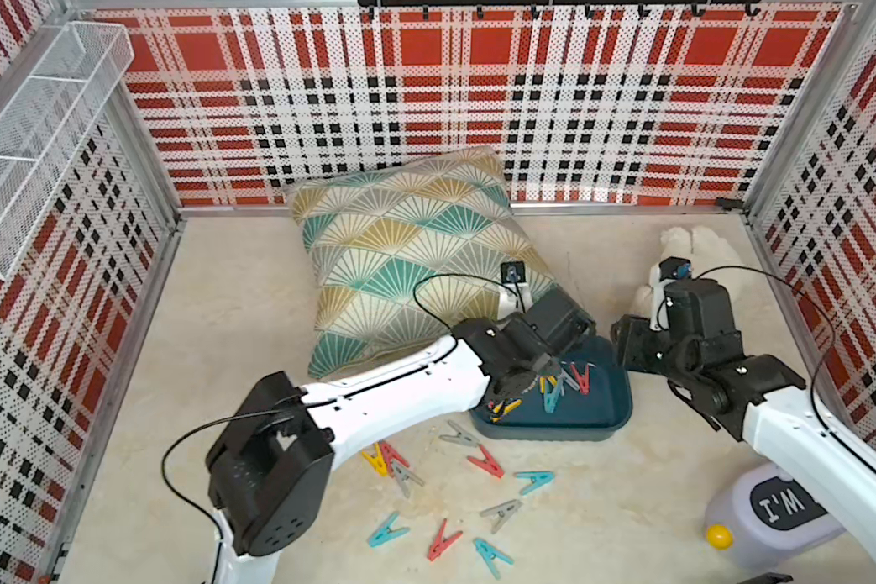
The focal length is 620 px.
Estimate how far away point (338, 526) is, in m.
0.85
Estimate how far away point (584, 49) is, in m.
1.03
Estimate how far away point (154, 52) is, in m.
1.01
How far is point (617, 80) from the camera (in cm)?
107.8
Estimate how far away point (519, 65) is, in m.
1.05
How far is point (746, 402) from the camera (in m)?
0.57
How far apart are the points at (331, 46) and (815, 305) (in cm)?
94.4
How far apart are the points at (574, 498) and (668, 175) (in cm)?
68.9
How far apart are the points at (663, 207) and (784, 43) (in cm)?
37.9
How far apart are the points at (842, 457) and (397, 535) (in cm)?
55.7
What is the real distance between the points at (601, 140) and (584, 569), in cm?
74.9
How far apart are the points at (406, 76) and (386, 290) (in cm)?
38.9
